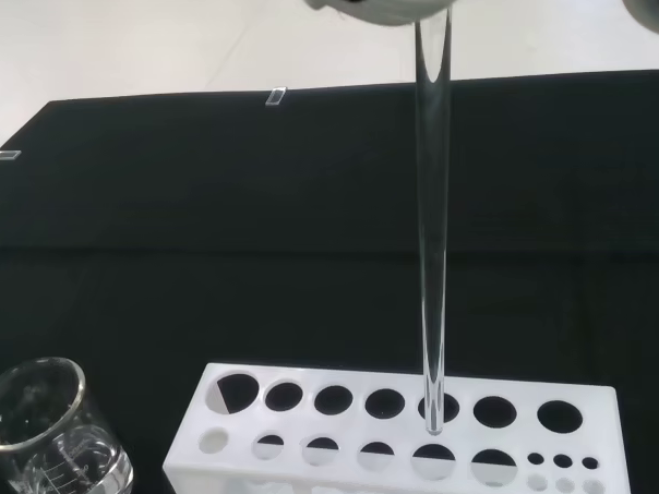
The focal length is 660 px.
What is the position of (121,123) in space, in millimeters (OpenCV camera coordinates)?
(-272, -162, 879)

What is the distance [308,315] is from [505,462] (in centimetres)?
24.8

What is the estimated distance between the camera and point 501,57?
79.28 inches

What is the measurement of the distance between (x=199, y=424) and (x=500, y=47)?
6.274 ft

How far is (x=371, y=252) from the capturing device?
23.47 inches

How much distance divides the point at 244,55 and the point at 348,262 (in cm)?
220.7

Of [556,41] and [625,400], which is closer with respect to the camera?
[625,400]

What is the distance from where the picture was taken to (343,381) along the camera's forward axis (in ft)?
1.21

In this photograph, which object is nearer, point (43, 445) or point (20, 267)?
point (43, 445)

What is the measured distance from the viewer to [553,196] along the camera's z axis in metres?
0.62

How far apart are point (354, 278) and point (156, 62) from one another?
234.7 cm

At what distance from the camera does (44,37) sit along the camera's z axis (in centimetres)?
301.8

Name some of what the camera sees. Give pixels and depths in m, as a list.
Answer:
- rack [589,410]: 0.331 m

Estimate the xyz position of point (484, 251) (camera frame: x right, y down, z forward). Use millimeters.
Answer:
(134, 4, 577)

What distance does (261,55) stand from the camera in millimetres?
2608

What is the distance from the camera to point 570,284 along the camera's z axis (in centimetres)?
53.0

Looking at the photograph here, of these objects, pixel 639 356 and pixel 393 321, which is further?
pixel 393 321

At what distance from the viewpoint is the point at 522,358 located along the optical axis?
479 mm
